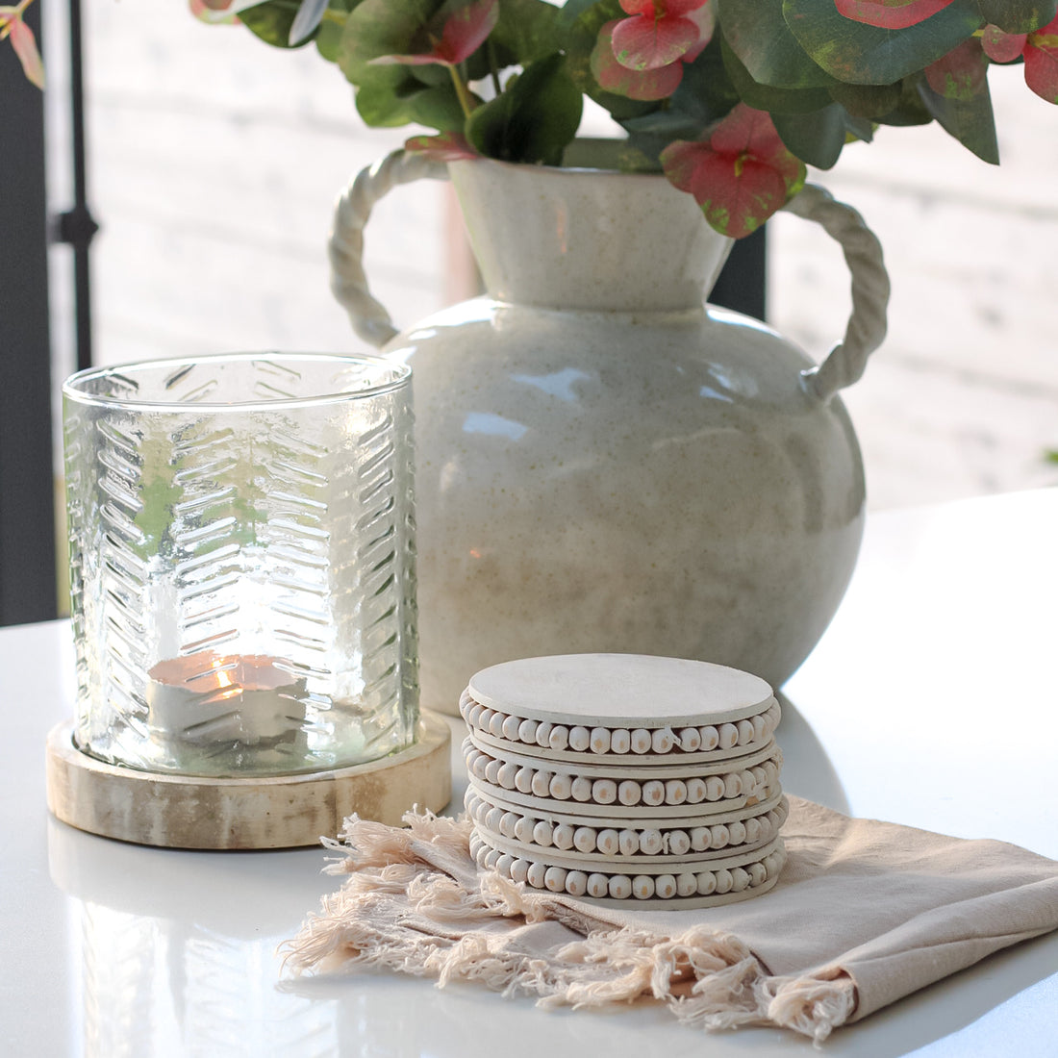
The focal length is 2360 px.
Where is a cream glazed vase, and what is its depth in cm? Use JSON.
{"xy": [617, 432], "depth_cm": 89.9}
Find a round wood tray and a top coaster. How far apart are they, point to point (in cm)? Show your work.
Round wood tray: at (243, 797), depth ~ 81.4 cm
Top coaster: at (621, 690), depth ~ 76.8 cm
Gap in the image plane ~ 13.5 cm
Depth gap = 81.4 - 76.8 = 4.6 cm
Distance = sqrt(gap in the image plane**2 + depth gap**2) = sqrt(13.5**2 + 4.6**2) = 14.3 cm
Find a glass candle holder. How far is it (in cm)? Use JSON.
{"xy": [241, 563], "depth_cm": 82.9}
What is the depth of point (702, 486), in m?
0.901
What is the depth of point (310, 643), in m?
0.838
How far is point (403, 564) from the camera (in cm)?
86.4
